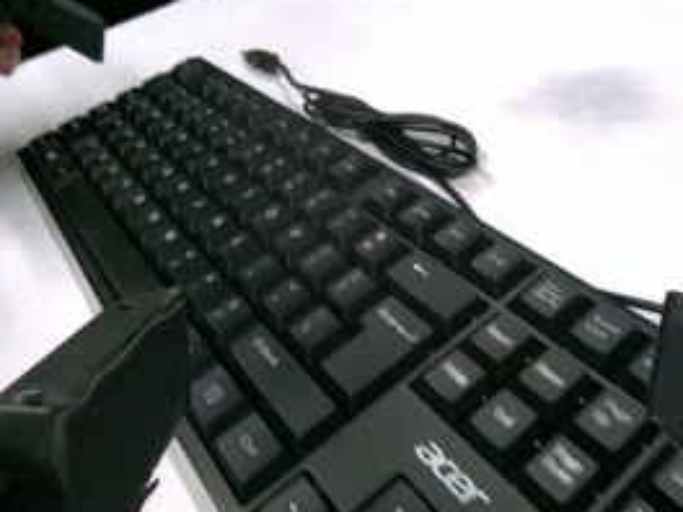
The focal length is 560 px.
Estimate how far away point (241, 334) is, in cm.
19.3
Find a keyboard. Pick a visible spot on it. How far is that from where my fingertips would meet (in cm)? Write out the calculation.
Where the fingertips would meet: at (406, 304), depth ≈ 11.2 cm
Keyboard: at (425, 443), depth ≈ 15.3 cm
Ahead = object depth - fingertip depth = 15.3 - 11.2 = 4.1 cm
Right of the fingertips ≈ 0.9 cm
Down from the fingertips ≈ 4.0 cm
Straight-line distance = sqrt(ahead^2 + right^2 + down^2) = sqrt(4.1^2 + 0.9^2 + 4.0^2) = 5.8 cm
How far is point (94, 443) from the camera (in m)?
0.063
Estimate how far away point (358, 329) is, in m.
0.184
